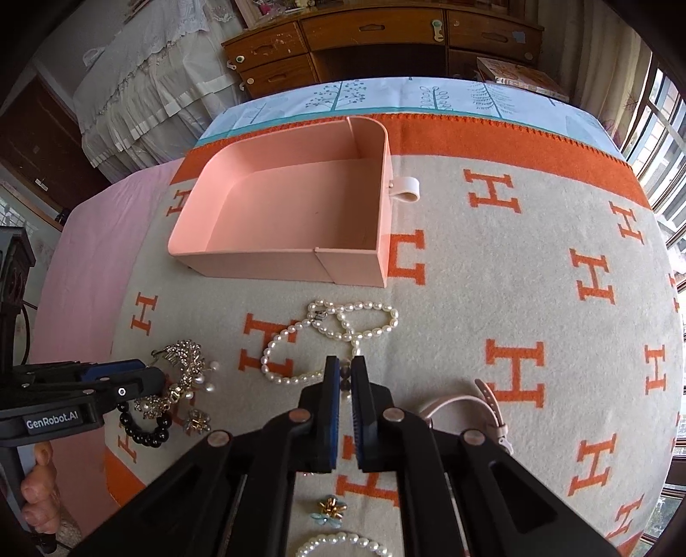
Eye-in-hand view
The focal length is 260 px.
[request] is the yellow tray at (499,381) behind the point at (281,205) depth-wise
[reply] I'd need a view that shows the yellow tray, and this one doesn't.
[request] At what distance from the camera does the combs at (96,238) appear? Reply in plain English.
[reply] I can't tell, because I don't see any combs.
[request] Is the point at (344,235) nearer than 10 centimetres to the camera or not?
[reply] No
